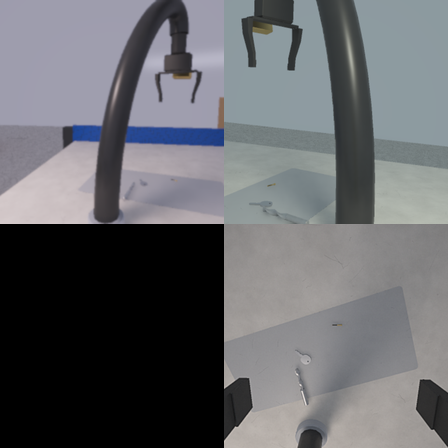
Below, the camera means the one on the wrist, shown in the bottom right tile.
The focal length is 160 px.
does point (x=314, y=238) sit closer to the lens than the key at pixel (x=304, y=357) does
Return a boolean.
true
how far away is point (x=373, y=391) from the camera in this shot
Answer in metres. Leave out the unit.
0.419
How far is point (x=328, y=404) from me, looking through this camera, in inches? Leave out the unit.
16.9
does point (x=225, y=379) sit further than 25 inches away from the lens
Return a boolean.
false
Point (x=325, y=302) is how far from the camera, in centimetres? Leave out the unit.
36.1
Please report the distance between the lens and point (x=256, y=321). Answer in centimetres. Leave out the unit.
37.1
